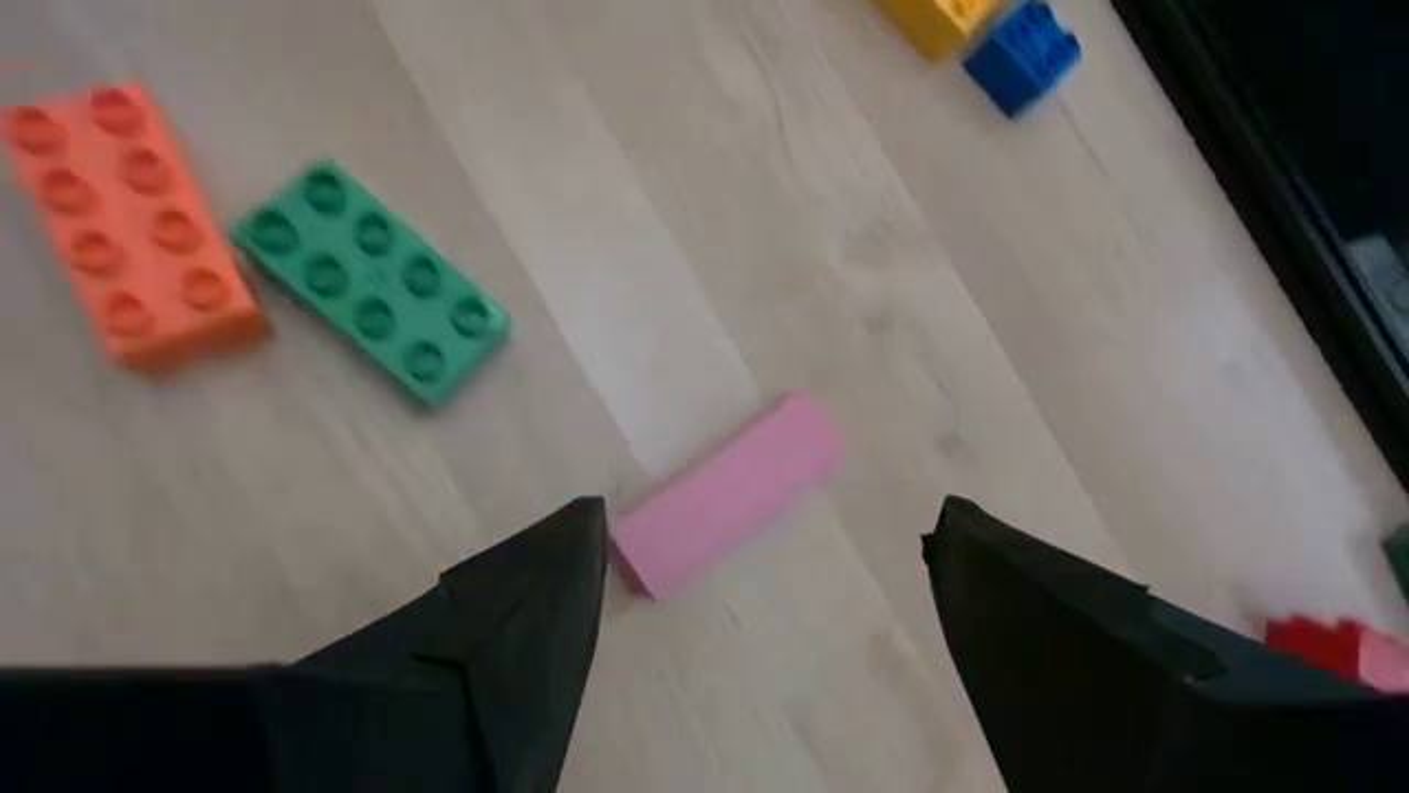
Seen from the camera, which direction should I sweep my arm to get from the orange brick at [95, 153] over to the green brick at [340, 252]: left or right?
right
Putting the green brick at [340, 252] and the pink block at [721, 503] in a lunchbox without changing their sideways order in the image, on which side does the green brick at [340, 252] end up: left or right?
left
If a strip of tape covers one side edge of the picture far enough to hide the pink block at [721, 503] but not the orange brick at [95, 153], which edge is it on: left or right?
right
